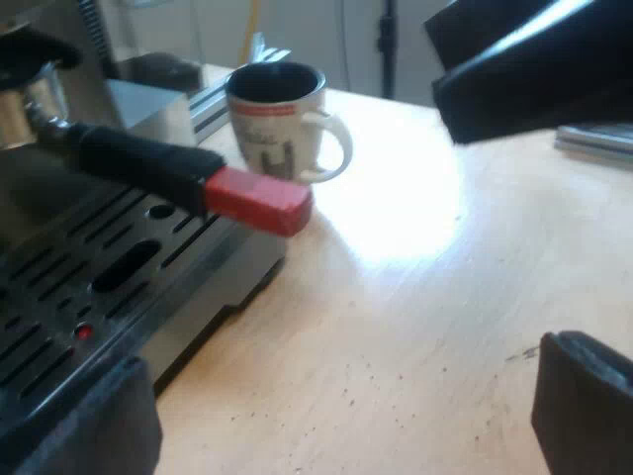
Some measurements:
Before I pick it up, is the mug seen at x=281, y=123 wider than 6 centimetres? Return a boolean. true
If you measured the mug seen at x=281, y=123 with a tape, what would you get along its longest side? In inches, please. around 4.4 inches
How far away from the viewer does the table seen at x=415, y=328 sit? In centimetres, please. around 40.3 centimetres
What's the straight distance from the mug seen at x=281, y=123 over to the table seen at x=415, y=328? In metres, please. around 0.187 metres
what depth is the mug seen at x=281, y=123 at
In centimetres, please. around 46.1 centimetres
